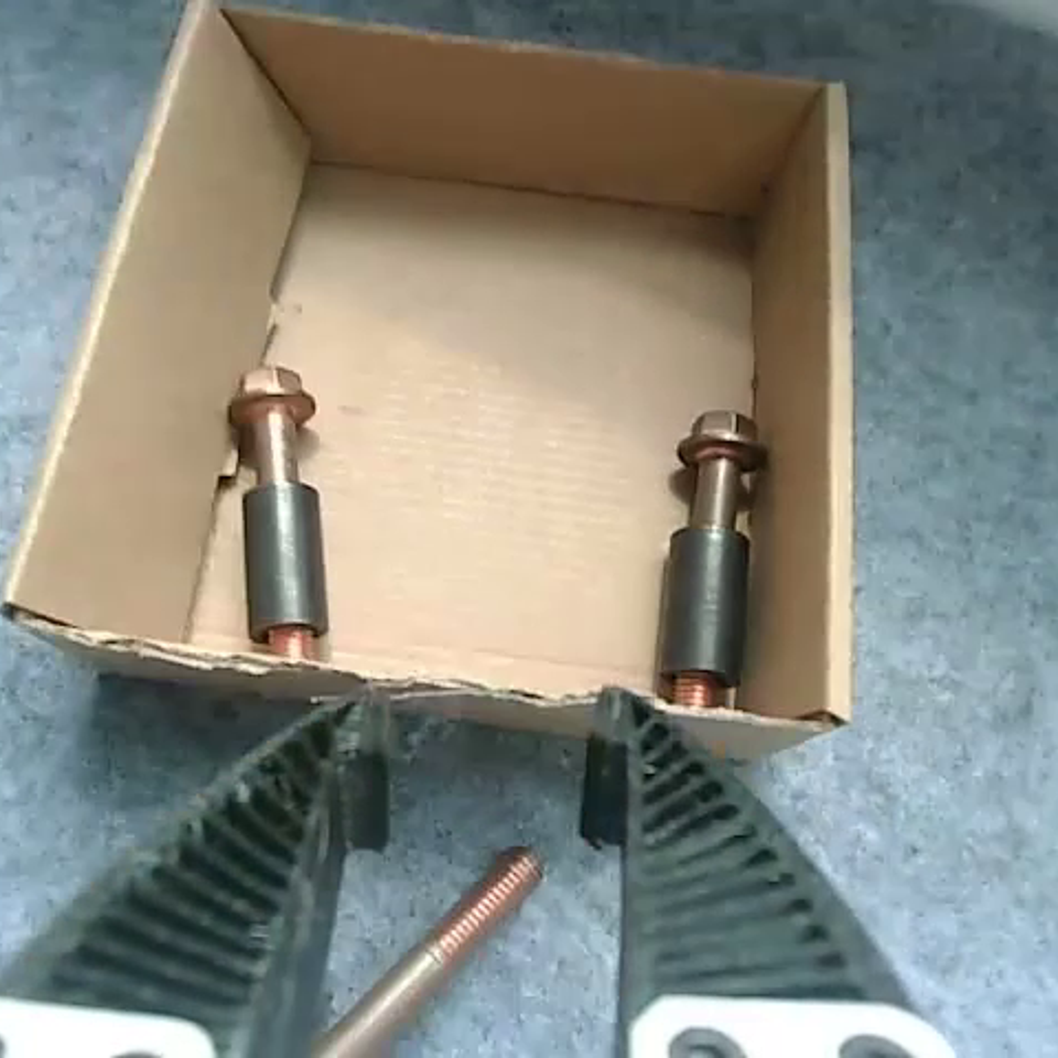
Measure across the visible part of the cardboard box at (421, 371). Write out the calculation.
Actual size ~ 15.3 cm
Edge pixels: (85, 327), (850, 429)
Size in the image = sqrt((850 - 85)**2 + (429 - 327)**2) = 772 px
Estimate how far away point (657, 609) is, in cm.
23.5
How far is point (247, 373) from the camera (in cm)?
24.0
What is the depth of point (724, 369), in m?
0.259
